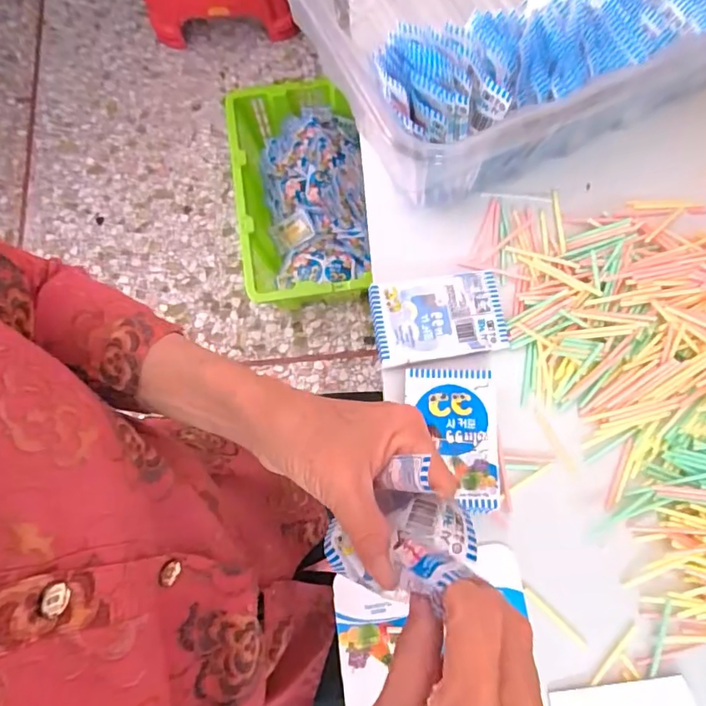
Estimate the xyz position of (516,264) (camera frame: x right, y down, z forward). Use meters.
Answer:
(0.140, -0.075, 0.434)

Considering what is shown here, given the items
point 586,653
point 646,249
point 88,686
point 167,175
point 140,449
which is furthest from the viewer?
point 167,175

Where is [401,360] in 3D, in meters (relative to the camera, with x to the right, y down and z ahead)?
(0.040, 0.007, 0.410)

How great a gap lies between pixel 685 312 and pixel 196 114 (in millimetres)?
1179

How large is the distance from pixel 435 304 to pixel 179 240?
2.957ft

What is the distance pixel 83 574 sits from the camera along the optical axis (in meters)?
0.243

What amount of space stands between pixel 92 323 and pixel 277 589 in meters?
0.247

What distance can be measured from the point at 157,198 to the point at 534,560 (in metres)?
1.137

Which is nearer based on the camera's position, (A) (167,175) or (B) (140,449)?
(B) (140,449)

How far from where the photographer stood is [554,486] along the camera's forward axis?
384 millimetres

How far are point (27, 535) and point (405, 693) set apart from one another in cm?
17.1

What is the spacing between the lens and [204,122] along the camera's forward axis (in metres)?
1.230

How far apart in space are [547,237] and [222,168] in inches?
37.65

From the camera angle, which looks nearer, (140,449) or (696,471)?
(140,449)

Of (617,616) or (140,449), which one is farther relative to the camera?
(617,616)

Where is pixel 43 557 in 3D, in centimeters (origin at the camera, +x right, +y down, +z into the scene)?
(-13.4, 8.9, 22.6)

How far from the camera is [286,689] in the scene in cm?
42.1

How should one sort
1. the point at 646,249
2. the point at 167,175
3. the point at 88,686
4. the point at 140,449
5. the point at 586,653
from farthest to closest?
the point at 167,175 > the point at 646,249 > the point at 586,653 > the point at 140,449 > the point at 88,686

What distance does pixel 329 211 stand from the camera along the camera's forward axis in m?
1.095

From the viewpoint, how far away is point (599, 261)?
422mm

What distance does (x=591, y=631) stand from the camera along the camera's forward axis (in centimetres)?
35.8

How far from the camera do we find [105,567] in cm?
25.3

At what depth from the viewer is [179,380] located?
30.8cm
